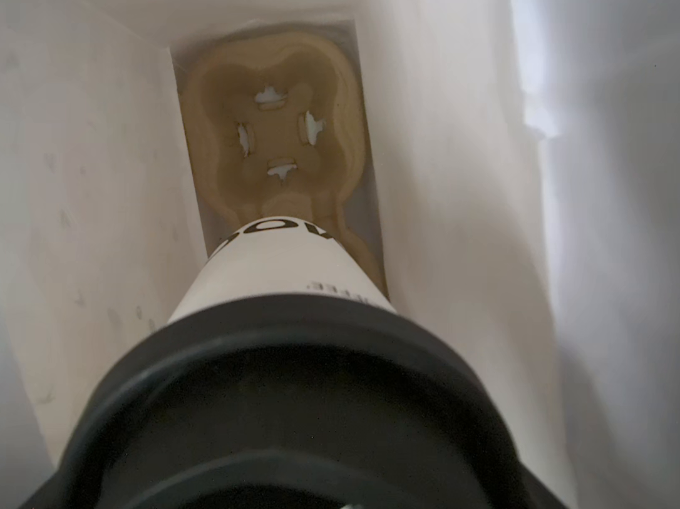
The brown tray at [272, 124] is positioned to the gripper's left.
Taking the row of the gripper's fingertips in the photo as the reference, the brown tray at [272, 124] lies above it.
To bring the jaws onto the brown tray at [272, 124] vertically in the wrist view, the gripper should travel 0.031 m up.
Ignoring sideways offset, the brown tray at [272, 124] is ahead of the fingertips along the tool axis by 0.176 m.
